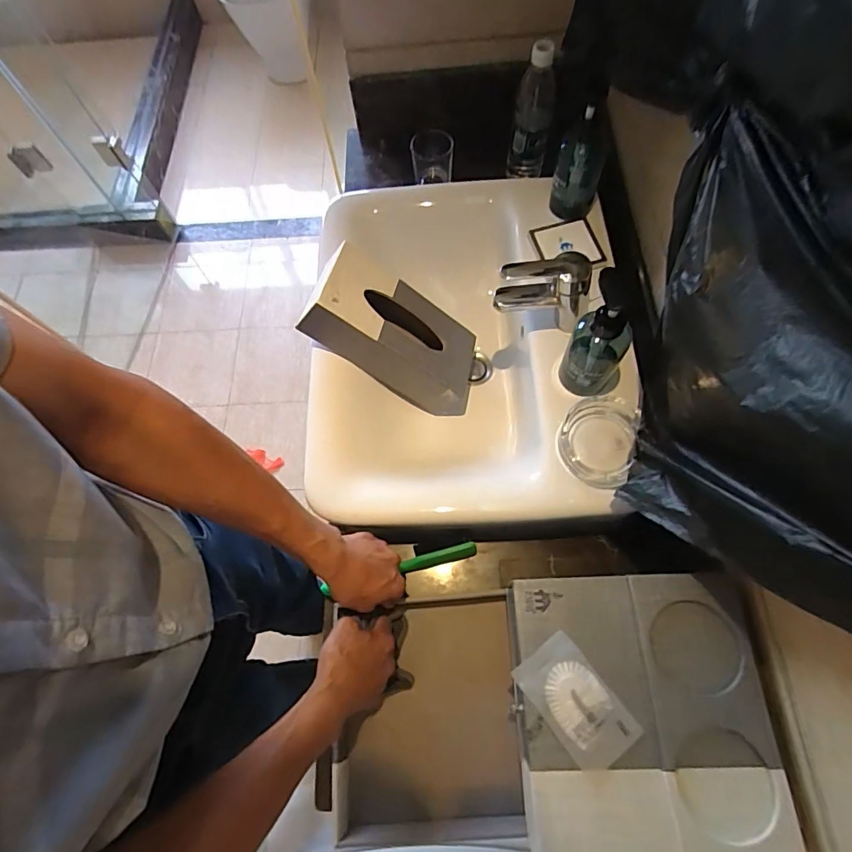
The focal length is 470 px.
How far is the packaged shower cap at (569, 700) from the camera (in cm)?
45.3
